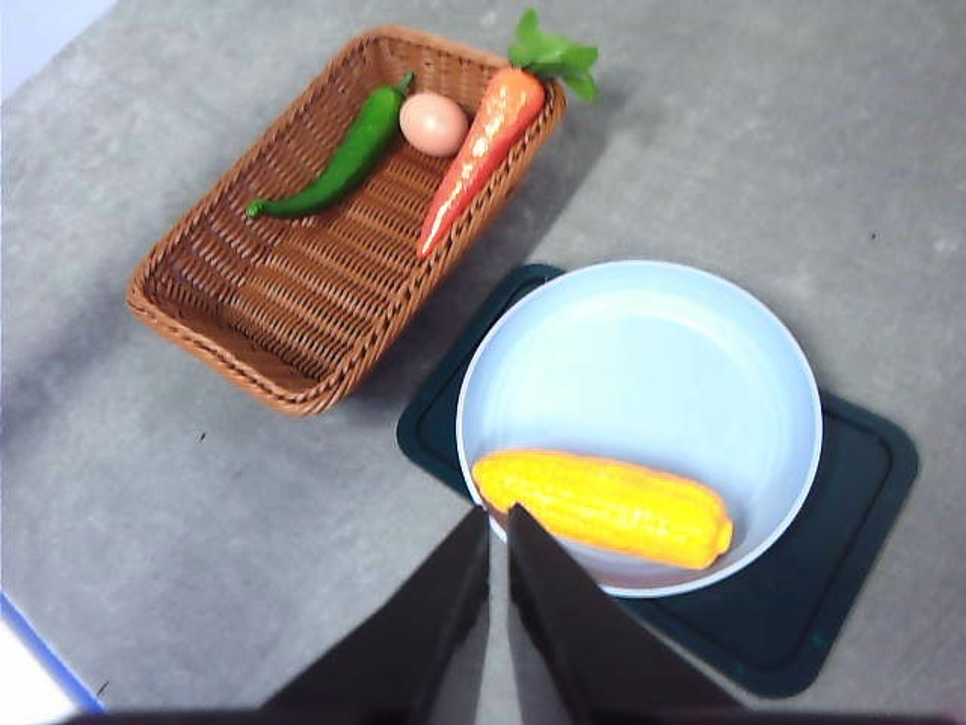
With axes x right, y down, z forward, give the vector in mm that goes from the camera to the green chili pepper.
(-118, -159, 520)
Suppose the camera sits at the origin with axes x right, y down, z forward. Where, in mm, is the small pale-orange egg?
(-44, -172, 498)
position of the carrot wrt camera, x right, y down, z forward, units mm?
(-9, -137, 448)
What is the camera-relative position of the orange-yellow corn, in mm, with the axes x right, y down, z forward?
(55, 74, 343)
